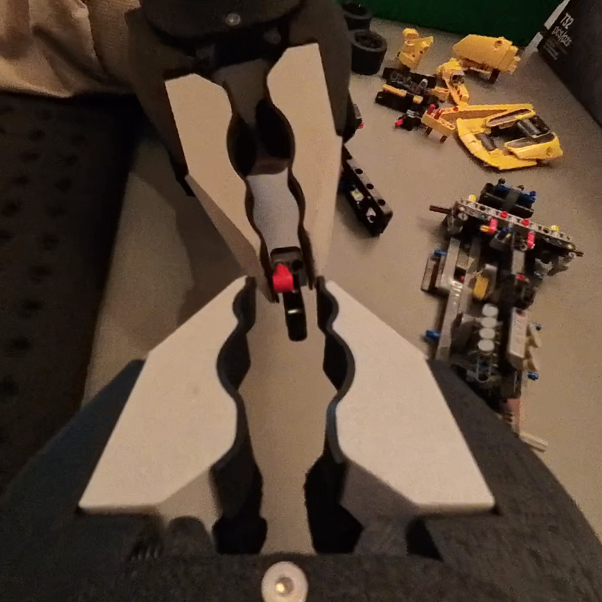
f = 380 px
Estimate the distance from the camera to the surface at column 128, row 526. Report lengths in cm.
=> 5.8 centimetres or so.
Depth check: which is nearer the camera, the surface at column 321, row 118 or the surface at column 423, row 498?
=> Going with the surface at column 423, row 498.
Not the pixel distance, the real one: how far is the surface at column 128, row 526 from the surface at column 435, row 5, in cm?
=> It comes to 59.8 centimetres.
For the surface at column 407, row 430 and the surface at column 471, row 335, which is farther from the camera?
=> The surface at column 471, row 335, I'd say.
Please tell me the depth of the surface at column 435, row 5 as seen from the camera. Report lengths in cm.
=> I'd estimate 47.9 centimetres.
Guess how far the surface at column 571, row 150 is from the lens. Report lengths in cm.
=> It's about 41.8 centimetres away.
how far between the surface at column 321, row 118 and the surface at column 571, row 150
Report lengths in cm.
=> Around 38.0 centimetres, point to point.
